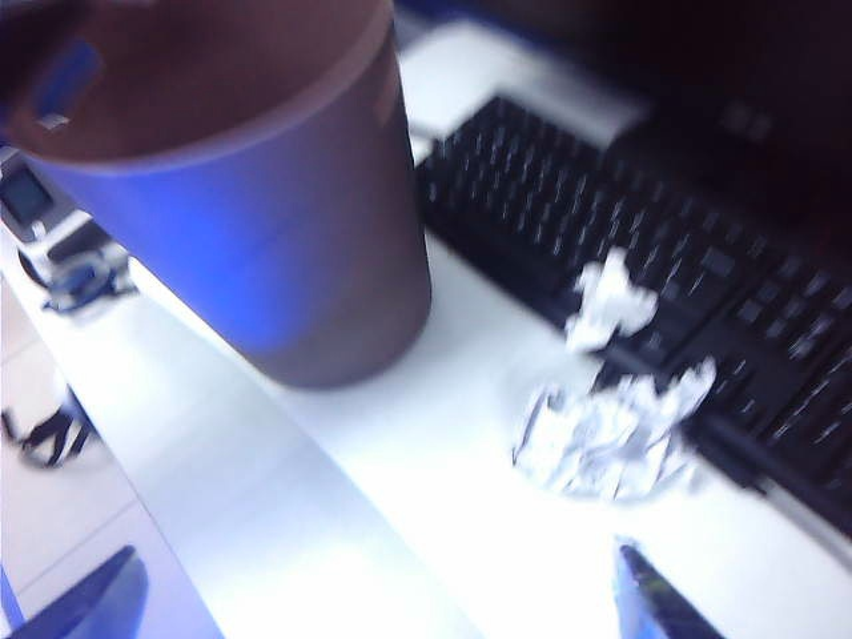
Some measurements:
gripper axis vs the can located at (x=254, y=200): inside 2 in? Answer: no
